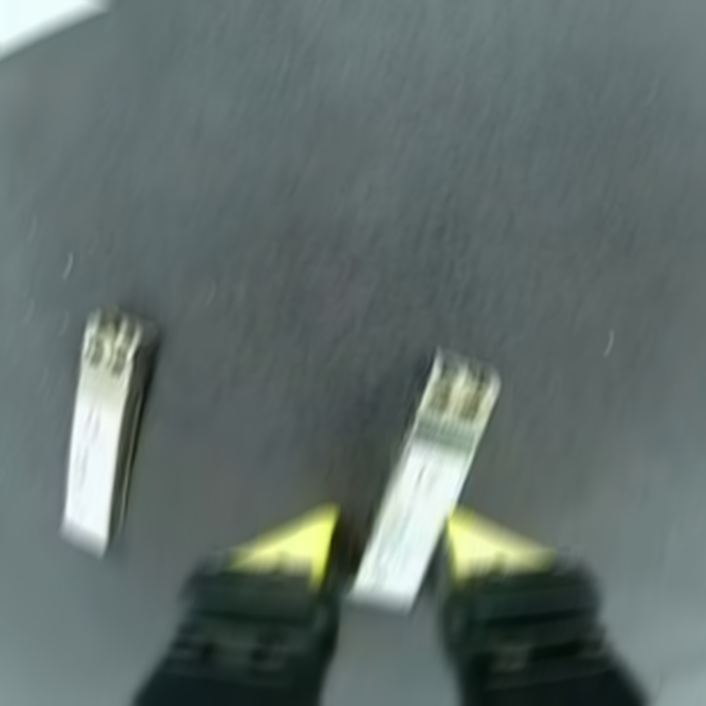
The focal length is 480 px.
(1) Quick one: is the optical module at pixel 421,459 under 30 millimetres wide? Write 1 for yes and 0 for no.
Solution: 1
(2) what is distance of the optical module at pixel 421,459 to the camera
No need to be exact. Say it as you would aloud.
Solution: ninety-five millimetres
